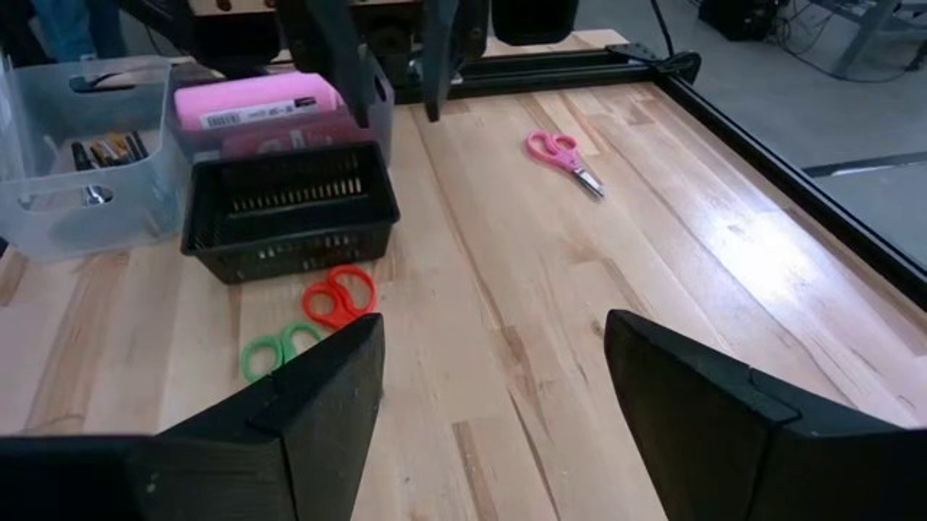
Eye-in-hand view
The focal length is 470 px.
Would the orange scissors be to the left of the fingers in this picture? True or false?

true

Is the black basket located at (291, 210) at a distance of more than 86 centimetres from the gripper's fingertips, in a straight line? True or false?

false

